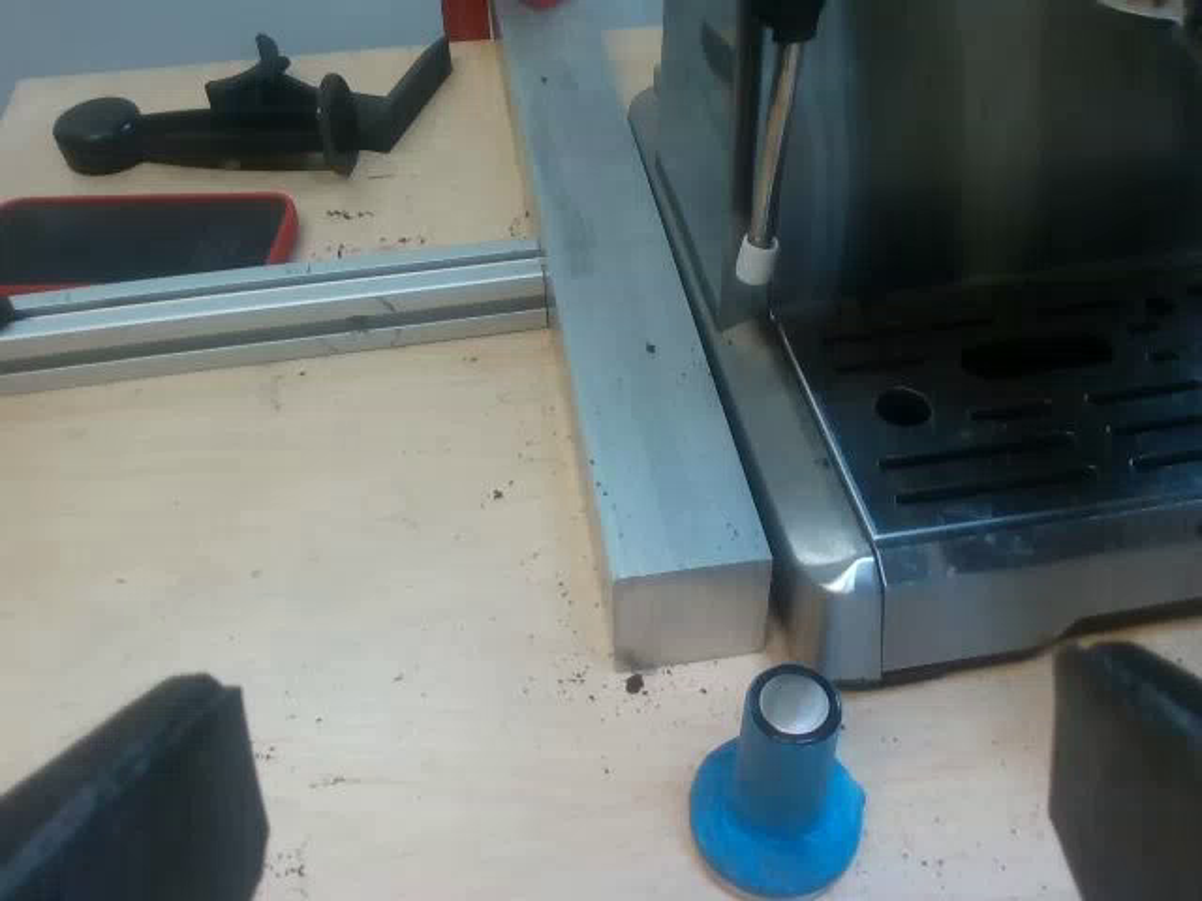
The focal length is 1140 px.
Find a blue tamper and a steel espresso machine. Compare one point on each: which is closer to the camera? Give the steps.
Blue tamper: at (774, 802), depth ≈ 30.7 cm
Steel espresso machine: at (928, 201), depth ≈ 40.1 cm
Compare the depths: 30.7 < 40.1
Answer: blue tamper
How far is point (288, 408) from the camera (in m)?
0.47
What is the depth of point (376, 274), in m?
0.49
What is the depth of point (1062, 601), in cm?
35.8
